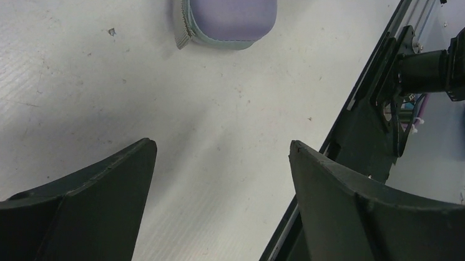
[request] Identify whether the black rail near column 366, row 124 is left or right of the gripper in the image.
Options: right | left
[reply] right
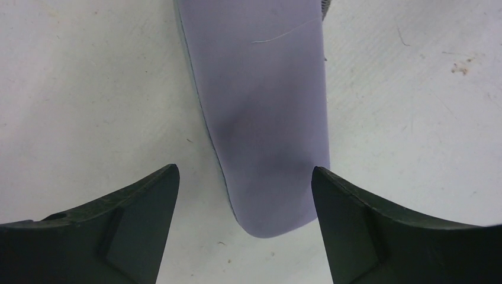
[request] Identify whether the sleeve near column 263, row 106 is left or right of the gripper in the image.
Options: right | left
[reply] right
